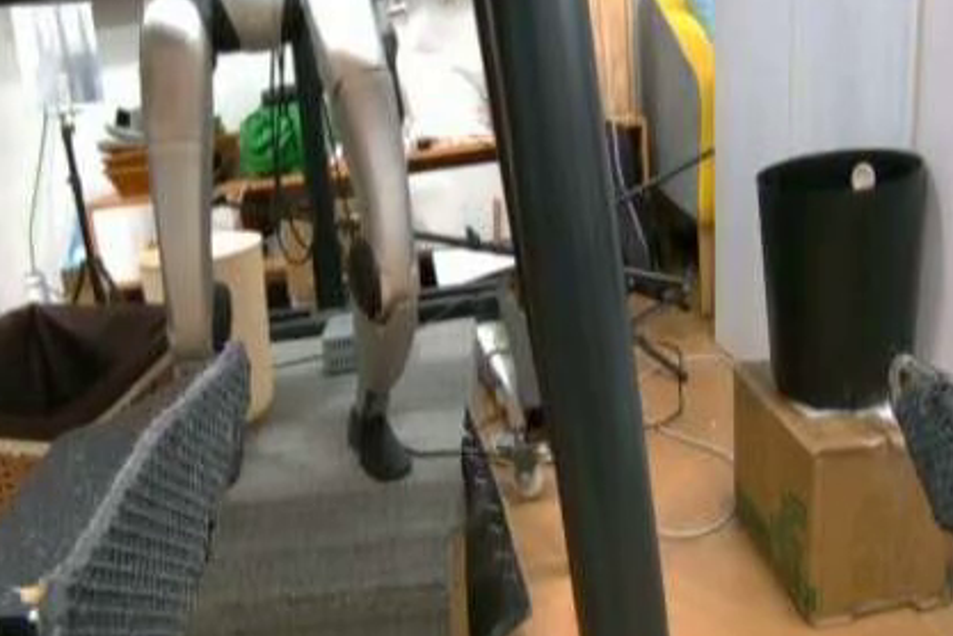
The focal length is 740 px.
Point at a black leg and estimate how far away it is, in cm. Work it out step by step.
Position in the image: (558, 184)
Endpoints: (533, 335), (626, 322)
Span in pixels = sqrt((626 - 533)^2 + (335 - 322)^2) = 94 px
Real span ≈ 4.5 cm
Distance = focal length * real span / span in pixels = 740 * 4.5 / 94 = 35.4 cm
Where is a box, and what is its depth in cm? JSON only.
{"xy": [828, 493], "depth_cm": 94.6}
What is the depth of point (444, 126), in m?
2.494
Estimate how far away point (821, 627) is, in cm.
98.2
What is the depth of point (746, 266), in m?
1.641
